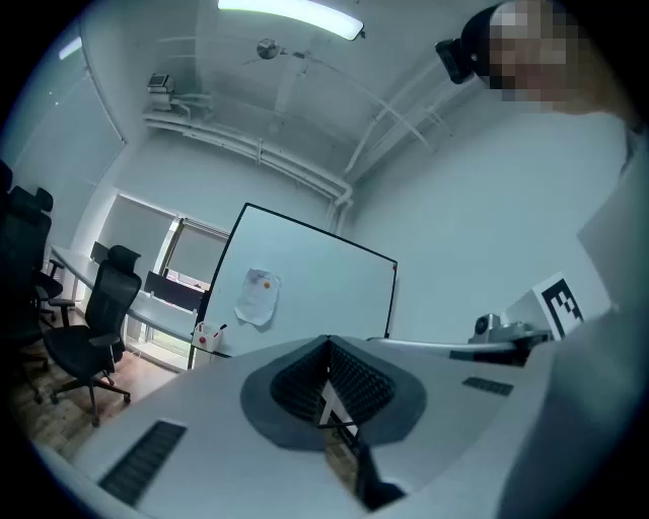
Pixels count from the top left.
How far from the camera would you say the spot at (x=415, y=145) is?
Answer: around 156.7 centimetres
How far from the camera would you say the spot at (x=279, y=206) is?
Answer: around 191.8 centimetres
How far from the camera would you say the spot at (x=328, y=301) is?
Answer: around 90.9 centimetres
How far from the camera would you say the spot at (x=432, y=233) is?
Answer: around 106.9 centimetres
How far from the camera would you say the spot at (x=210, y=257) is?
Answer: around 161.7 centimetres
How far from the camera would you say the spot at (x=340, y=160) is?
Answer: around 218.2 centimetres
